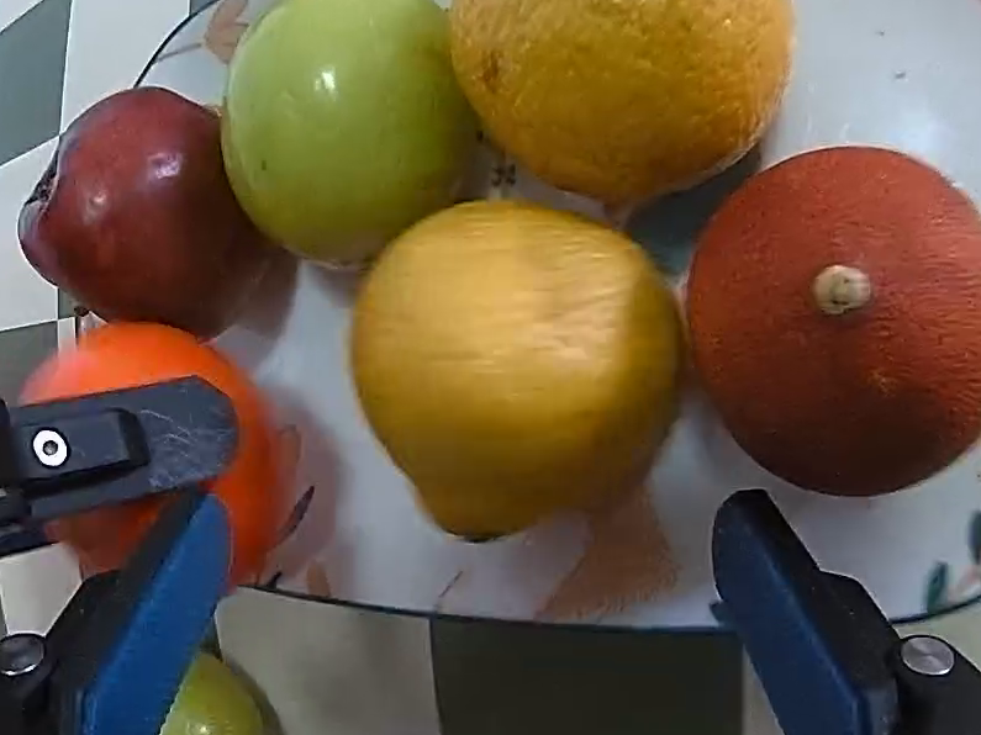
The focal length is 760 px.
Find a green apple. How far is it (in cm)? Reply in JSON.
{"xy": [346, 120], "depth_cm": 13.4}
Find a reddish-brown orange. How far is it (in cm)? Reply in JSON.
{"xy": [848, 324], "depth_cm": 8.7}
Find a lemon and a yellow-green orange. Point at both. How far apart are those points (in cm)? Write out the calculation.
Lemon: at (616, 14), depth ≈ 10.0 cm
Yellow-green orange: at (517, 366), depth ≈ 10.8 cm
Difference in the image plane ≈ 5.1 cm
Depth difference = 10.8 − 10.0 = 0.8 cm
Straight-line distance = √(difference in the image plane² + depth difference²) = √(5.1² + 0.8²) = 5.2 cm
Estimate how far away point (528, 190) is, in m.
0.16
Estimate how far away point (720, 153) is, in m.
0.12
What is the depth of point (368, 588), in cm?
16.0
